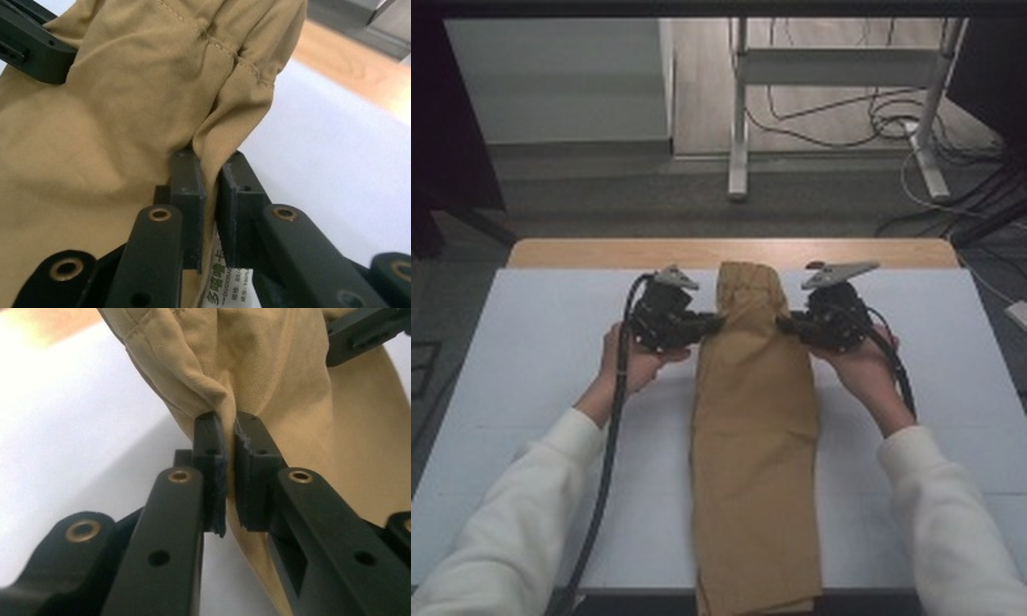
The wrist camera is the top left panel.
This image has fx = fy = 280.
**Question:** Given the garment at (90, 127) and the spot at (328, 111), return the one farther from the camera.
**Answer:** The spot at (328, 111)

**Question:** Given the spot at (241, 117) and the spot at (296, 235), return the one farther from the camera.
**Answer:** The spot at (241, 117)

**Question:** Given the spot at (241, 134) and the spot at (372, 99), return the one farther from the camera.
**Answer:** The spot at (372, 99)

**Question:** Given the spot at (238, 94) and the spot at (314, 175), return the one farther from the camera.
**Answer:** The spot at (314, 175)

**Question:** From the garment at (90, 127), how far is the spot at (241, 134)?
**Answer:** 6.0 cm

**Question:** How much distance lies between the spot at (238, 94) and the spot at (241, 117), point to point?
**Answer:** 0.9 cm

